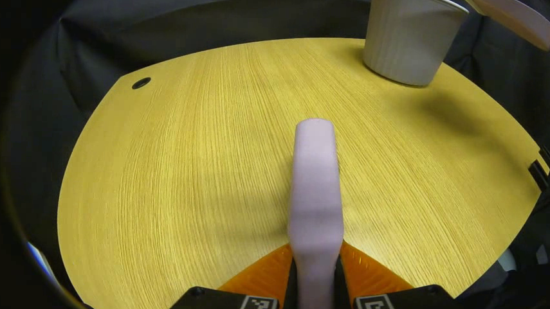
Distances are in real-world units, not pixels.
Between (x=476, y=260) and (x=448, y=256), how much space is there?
0.049 meters

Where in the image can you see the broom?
[315,194]

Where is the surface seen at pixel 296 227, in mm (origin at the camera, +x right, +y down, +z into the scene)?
(12, 49, 116)

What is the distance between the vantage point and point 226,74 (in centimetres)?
37.5

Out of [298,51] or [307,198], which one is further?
[298,51]

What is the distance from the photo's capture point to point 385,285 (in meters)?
0.073

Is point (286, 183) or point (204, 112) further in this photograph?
point (204, 112)

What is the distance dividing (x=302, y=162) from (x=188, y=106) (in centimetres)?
25.7

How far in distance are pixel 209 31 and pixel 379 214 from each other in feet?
2.033

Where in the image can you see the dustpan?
(510, 16)

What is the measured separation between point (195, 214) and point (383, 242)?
7.41 inches

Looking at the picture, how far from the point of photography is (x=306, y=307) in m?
0.091

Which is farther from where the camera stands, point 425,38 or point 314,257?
point 425,38

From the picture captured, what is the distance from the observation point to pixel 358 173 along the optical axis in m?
0.210

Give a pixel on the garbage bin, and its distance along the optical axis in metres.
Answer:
[406,34], 0.225 metres

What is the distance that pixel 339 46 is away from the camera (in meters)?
0.459

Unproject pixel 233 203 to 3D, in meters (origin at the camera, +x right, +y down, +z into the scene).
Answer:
(-0.044, 0.055, 0.200)

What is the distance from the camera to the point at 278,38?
1.723 feet

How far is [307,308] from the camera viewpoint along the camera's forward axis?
0.091m

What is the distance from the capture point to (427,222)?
0.159 metres
